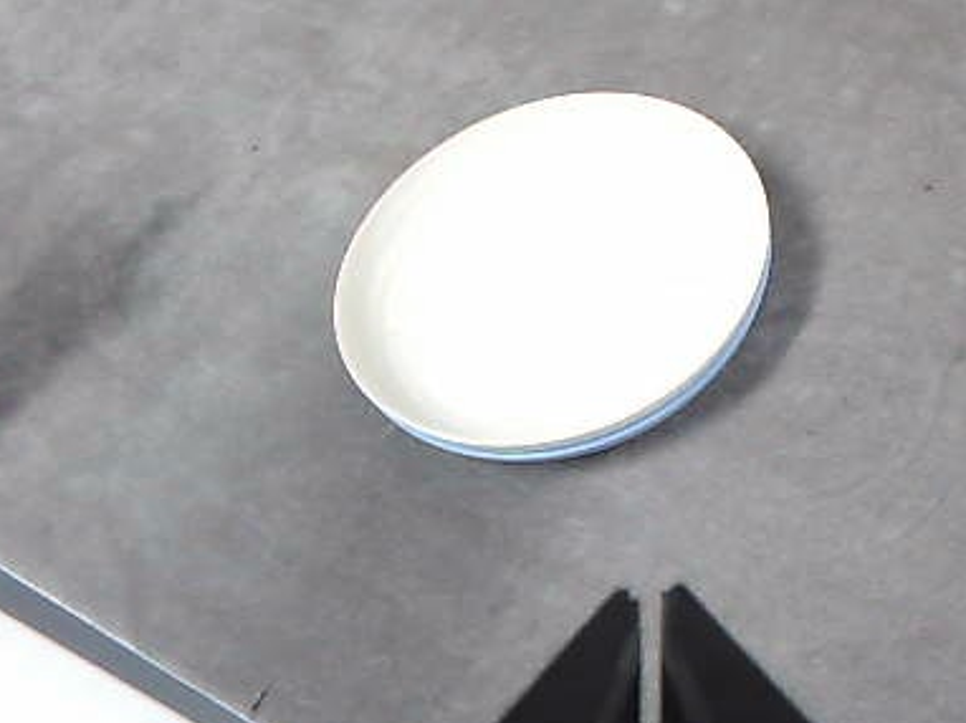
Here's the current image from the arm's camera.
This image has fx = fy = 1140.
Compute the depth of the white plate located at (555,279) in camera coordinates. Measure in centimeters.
I'd estimate 52.7 cm.
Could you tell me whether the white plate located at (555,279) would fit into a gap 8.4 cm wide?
no
